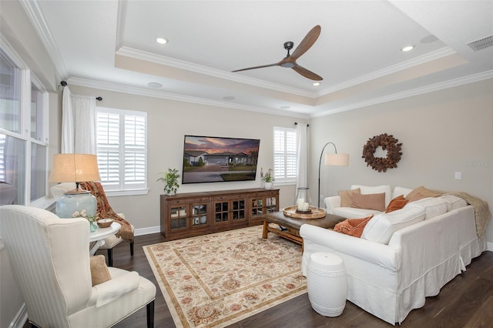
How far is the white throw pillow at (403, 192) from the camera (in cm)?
456.8
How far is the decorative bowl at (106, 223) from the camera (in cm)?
250.6
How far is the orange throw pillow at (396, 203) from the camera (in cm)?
347.9
